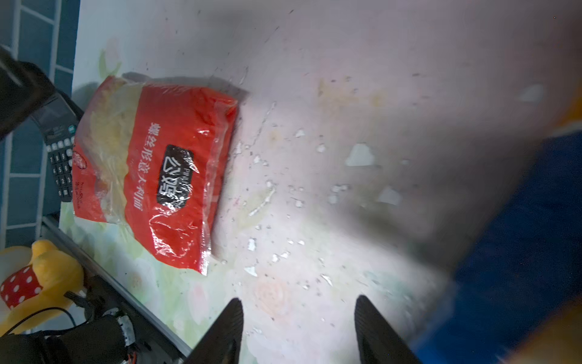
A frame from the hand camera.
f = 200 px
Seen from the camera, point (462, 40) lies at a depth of 5.2in.
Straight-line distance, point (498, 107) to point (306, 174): 5.1in.
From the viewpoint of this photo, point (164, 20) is 9.7in away.
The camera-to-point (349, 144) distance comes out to 6.3in.
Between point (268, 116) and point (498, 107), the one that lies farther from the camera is point (268, 116).
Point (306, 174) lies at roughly 6.9in from the camera.
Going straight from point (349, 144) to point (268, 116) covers 3.1in.
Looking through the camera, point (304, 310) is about 7.1in away.
